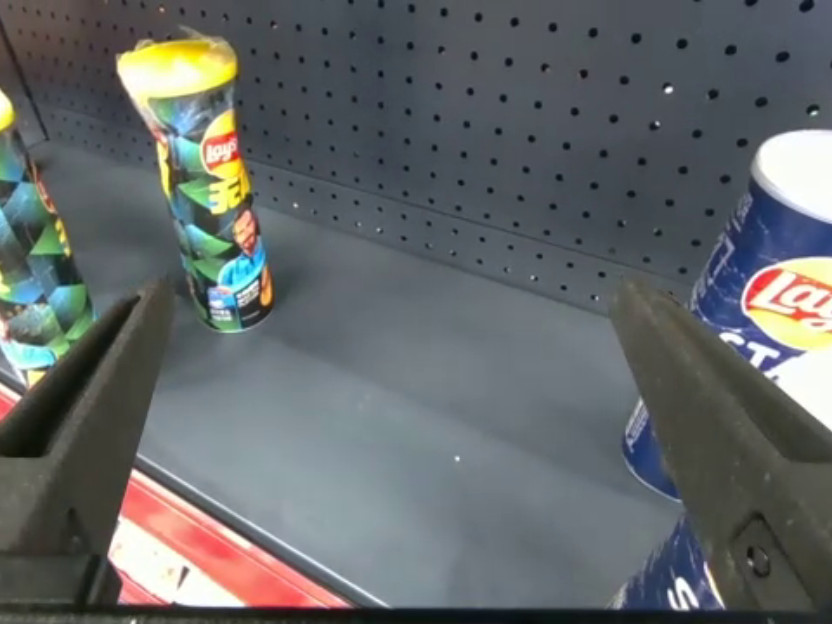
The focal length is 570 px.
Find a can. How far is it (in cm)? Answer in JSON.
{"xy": [177, 75], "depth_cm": 31.7}
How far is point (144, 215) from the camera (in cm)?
59.6
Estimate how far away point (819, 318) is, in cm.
22.7
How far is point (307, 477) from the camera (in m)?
0.354
